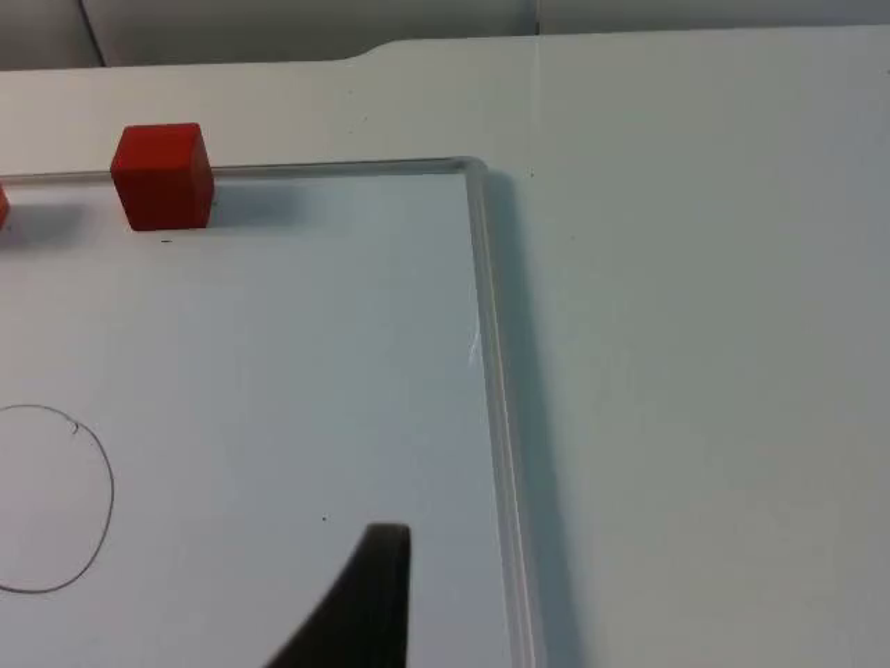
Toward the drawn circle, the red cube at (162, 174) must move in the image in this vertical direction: down.
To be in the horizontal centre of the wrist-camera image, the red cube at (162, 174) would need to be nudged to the right.
